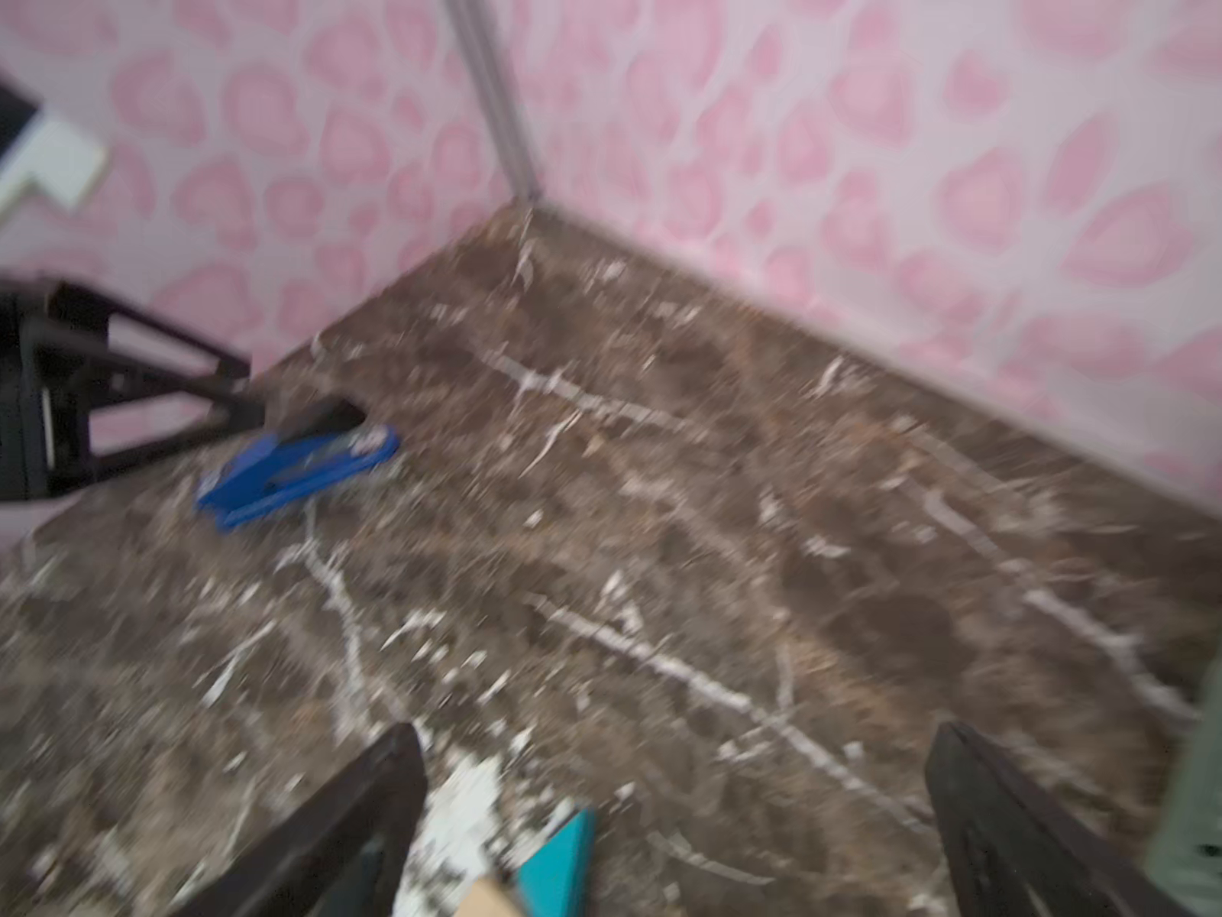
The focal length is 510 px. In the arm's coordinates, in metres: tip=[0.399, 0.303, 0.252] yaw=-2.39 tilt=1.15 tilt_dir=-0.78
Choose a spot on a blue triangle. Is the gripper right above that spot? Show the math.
Blue triangle: pixel (554, 873)
Where the gripper would land: (719, 857)
Error right in the picture ≈ -0.081 m
Error up in the picture ≈ -0.008 m
Picture right, in the arm's axes = (cos(yaw), sin(yaw)) = (cos(-2.39), sin(-2.39)) = (-0.731, -0.683)
Picture up, in the arm's axes = (-sin(yaw), cos(yaw)) = (0.683, -0.731)
Move = error right * picture right + error up * picture up = -0.081 * (-0.731, -0.683) + (-0.008) * (0.683, -0.731) = (0.054, 0.061) m
New position = tip + move = (0.399, 0.303) + (0.054, 0.061) = (0.453, 0.364) m
Length of the move = sqrt(0.054^2 + 0.061^2) = 0.081 m
Lined up (within 0.02 m)? 0.081 >= 0.02, so no
